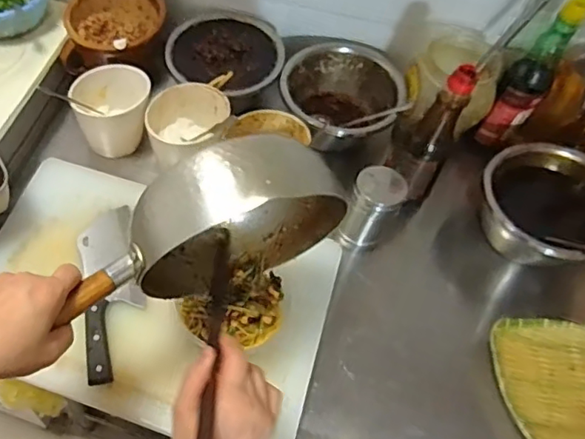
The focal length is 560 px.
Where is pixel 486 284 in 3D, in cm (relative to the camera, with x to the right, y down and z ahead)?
(26.6, 10.1, 90.6)

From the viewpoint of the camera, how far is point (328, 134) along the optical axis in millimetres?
874

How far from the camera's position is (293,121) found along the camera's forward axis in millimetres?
788

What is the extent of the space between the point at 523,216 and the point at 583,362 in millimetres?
354

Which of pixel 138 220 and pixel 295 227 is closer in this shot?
pixel 138 220

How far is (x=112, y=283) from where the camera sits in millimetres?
453

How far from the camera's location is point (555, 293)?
0.992 meters

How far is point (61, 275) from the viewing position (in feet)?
1.374

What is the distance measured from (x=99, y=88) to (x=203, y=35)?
0.570ft

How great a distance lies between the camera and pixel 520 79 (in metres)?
0.858

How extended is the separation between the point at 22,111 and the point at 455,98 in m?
0.569

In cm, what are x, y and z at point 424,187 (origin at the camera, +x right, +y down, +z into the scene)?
(16.4, -3.7, 83.2)

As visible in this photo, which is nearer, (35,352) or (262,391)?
(35,352)

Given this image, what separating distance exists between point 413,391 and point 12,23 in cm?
74.8

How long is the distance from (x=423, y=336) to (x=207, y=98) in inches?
19.29

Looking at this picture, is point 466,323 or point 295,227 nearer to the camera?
point 295,227

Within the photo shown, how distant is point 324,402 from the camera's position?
673 millimetres

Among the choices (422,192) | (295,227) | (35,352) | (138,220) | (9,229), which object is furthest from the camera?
(422,192)

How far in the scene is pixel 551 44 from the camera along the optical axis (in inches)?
32.13

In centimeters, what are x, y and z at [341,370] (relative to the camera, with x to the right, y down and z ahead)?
(5.2, 18.4, 69.5)

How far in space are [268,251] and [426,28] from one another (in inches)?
17.15

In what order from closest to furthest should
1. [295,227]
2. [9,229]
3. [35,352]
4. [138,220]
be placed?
[35,352] → [138,220] → [295,227] → [9,229]

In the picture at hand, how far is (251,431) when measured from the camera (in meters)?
0.444
